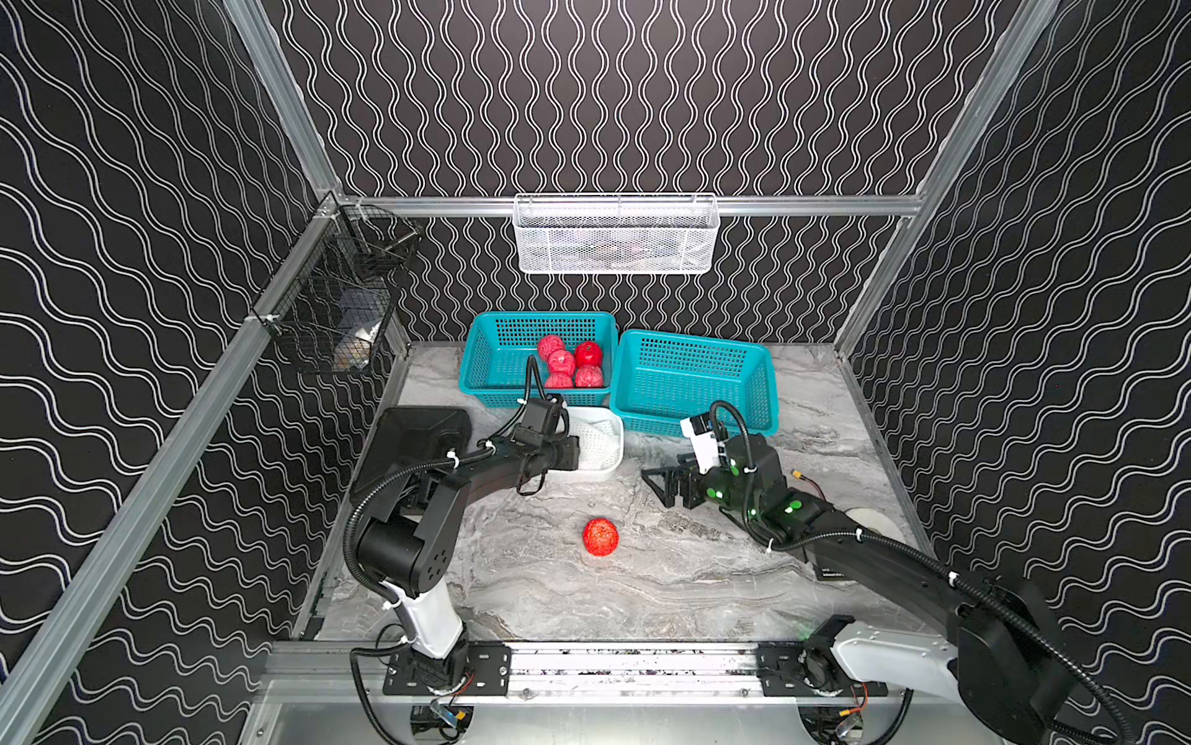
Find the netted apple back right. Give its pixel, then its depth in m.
(548, 345), 1.137 m
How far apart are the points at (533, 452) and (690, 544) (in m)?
0.385
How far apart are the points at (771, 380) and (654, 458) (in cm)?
31.1
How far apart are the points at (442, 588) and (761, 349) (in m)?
0.845
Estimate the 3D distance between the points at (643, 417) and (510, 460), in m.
0.375
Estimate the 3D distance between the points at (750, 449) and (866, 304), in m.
0.747
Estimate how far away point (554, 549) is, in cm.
89.0
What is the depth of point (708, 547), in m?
0.896
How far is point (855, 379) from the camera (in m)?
1.224
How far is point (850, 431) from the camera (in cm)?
106.4
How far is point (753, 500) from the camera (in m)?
0.633
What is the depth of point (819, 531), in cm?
58.7
